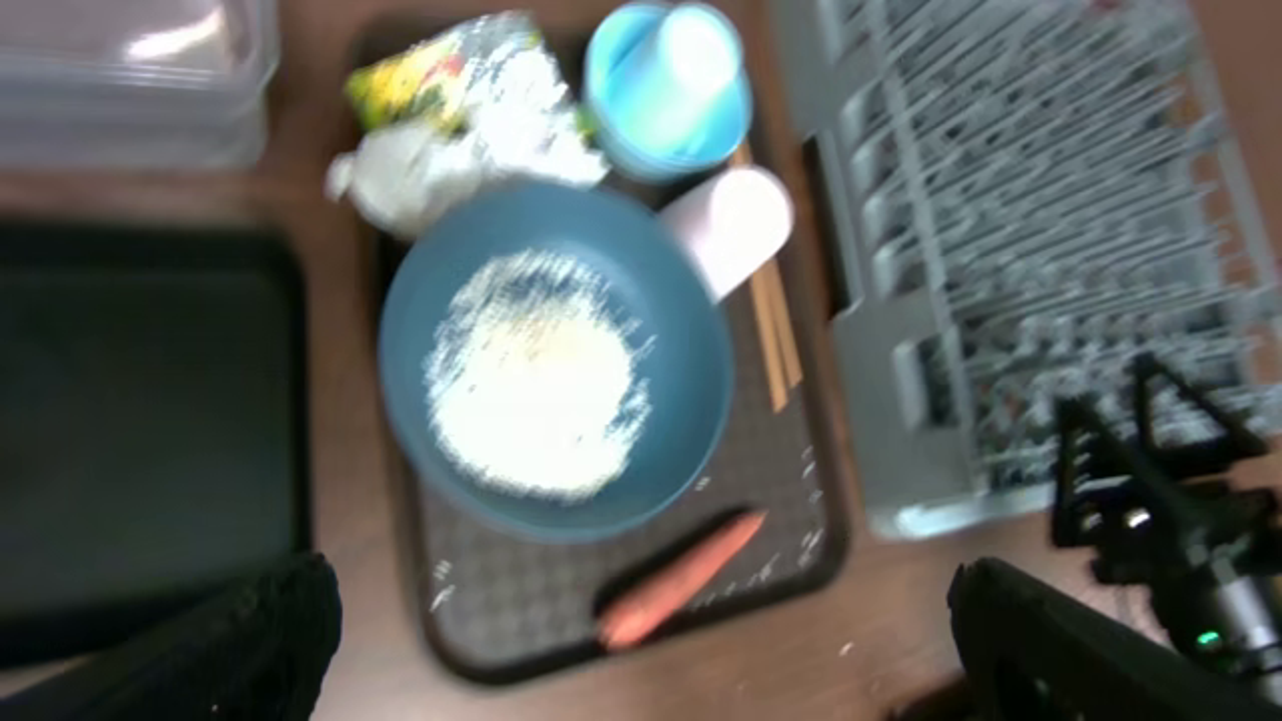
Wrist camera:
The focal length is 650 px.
the big bowl seen at (551, 361), width approximately 20.2 centimeters
Which has more distance from the camera: the big bowl seen at (551, 361) or the black tray seen at (139, 419)? the big bowl
